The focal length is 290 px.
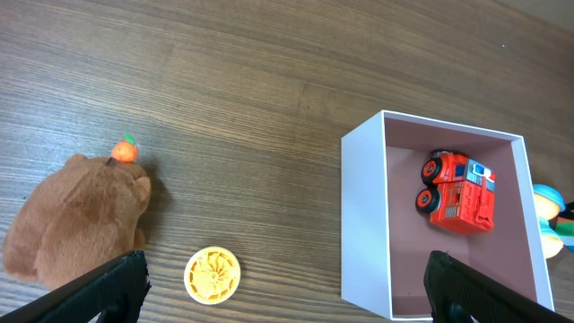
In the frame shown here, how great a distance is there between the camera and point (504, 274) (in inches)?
13.29

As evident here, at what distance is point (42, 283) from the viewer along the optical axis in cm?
19.9

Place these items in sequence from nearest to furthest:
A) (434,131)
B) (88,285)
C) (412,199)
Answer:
(88,285)
(434,131)
(412,199)

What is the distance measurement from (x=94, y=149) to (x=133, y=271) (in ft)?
0.84

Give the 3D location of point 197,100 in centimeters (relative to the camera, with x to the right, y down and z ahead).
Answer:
(-10.3, -7.0, 33.3)

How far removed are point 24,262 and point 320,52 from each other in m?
0.37

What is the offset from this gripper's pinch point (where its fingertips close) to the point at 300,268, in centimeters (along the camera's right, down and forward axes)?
(1.4, 8.3, 22.4)

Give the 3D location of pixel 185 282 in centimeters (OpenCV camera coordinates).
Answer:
(-9.4, 10.9, 26.4)

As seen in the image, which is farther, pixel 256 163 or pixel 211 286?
pixel 256 163

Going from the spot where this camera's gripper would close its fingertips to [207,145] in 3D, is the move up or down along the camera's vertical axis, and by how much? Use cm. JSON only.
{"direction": "up", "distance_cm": 5.2}

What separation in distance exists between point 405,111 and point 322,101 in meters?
0.13

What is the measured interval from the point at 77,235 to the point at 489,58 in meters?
0.61

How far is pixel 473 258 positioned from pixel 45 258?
0.45 metres

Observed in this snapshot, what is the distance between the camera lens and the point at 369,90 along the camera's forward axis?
15.93 inches

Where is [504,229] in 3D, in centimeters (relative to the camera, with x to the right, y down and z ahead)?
(25.5, 7.9, 33.9)

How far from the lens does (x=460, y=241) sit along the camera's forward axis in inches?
15.16

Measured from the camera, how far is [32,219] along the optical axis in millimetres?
196

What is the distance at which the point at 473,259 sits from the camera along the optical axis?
37.7 cm

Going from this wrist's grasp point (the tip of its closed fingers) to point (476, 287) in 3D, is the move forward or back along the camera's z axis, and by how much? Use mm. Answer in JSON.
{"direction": "back", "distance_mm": 25}

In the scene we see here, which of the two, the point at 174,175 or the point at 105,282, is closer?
the point at 105,282

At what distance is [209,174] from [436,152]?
0.29 meters

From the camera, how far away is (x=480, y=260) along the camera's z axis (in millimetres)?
368

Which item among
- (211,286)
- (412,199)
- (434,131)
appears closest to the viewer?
(211,286)

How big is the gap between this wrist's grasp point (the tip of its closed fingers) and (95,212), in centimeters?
18.0

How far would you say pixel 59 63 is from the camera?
30.1 cm

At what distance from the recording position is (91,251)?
0.20 meters

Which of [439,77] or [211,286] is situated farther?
[439,77]
